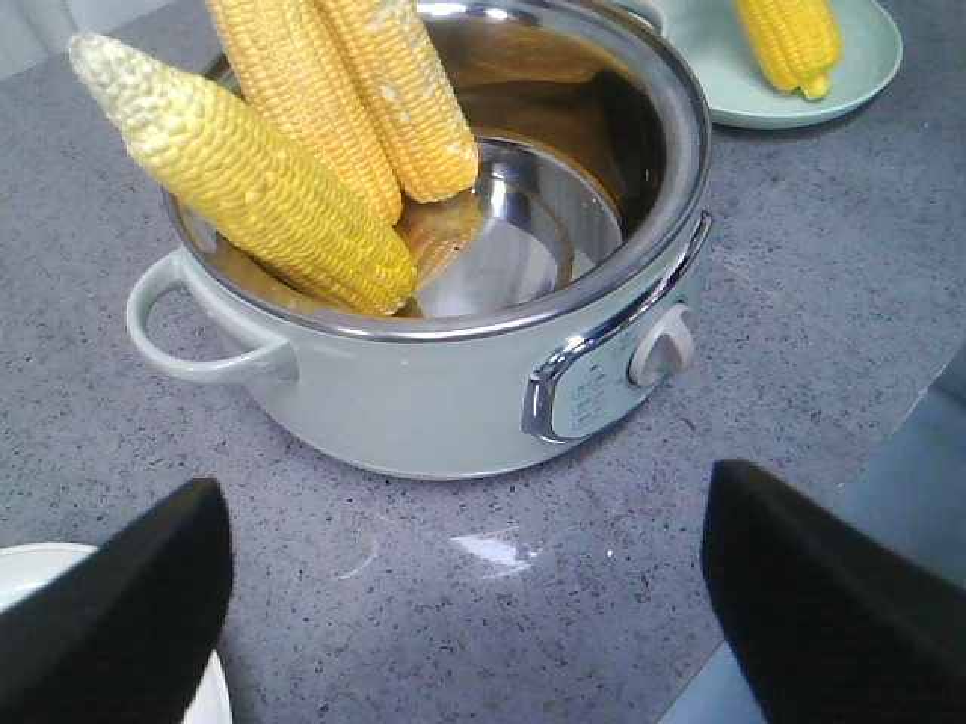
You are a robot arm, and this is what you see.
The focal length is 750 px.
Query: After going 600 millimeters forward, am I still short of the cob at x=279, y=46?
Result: No.
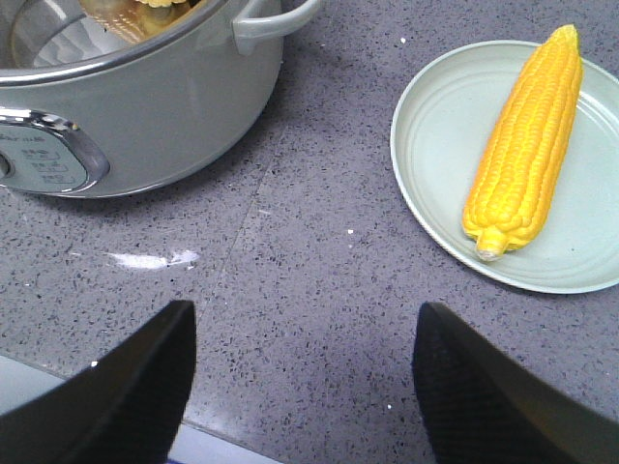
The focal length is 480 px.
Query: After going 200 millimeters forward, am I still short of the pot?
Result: No.
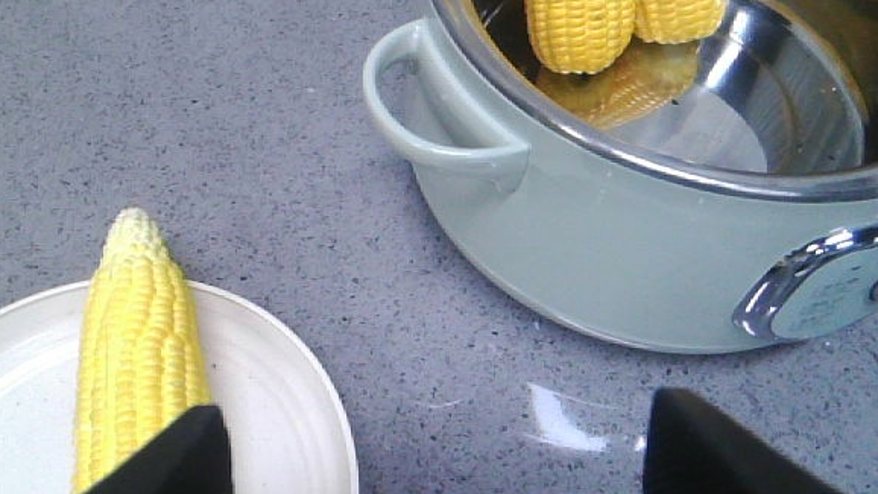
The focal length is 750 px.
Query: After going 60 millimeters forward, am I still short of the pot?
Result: Yes.
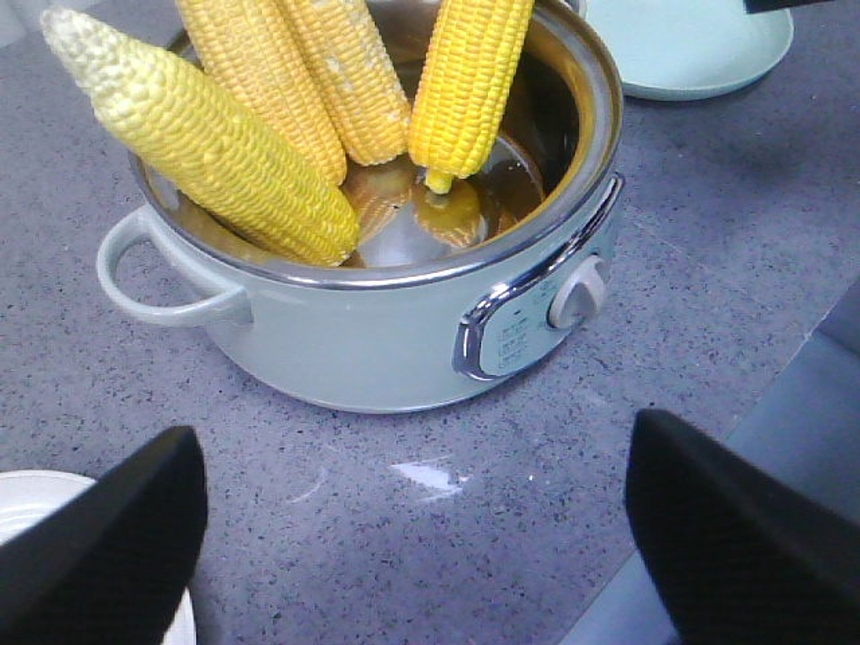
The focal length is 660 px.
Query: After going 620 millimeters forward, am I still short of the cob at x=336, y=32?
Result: No.
